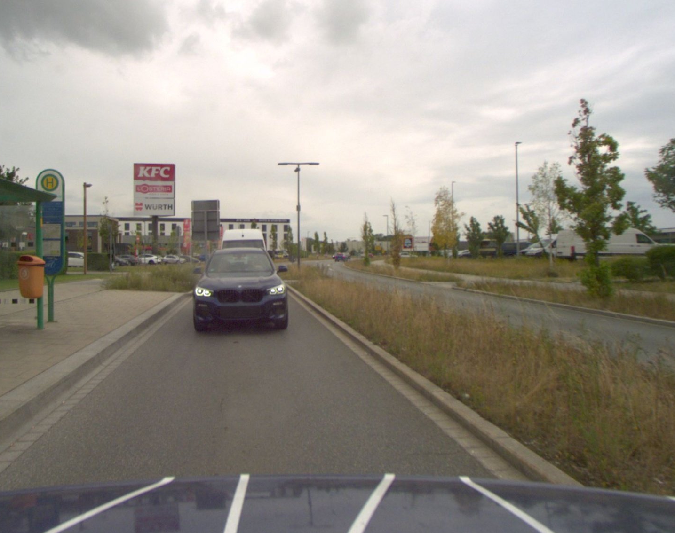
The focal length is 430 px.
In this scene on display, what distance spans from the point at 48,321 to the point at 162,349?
3.21m

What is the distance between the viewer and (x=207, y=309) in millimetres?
7490

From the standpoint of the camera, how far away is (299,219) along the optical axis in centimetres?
2666

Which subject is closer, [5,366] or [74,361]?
[5,366]

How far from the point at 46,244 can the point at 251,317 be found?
2789 inches

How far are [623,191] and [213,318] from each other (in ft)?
40.7

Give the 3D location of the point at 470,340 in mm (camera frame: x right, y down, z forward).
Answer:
(1624, 967, 6137)

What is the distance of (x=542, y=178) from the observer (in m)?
28.6

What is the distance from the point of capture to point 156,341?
25.1 feet

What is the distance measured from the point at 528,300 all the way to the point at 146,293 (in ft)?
42.8

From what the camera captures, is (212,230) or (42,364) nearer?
(42,364)

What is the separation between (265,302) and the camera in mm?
7945

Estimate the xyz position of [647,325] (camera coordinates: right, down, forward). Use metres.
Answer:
(6.70, 1.31, 11.48)

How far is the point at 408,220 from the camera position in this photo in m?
53.8

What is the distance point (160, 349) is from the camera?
707 cm

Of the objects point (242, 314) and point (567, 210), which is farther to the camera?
point (567, 210)

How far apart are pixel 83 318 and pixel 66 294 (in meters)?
5.55

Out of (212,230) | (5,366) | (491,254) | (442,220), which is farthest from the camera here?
(491,254)

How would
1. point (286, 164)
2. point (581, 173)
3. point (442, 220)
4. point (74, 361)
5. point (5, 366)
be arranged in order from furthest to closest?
point (442, 220)
point (286, 164)
point (581, 173)
point (74, 361)
point (5, 366)

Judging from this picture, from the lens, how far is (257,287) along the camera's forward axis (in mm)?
8273

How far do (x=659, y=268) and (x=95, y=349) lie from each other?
75.4ft

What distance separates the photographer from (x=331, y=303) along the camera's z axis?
11088mm

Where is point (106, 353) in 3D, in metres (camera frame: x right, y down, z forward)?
(-3.55, 1.34, 5.95)
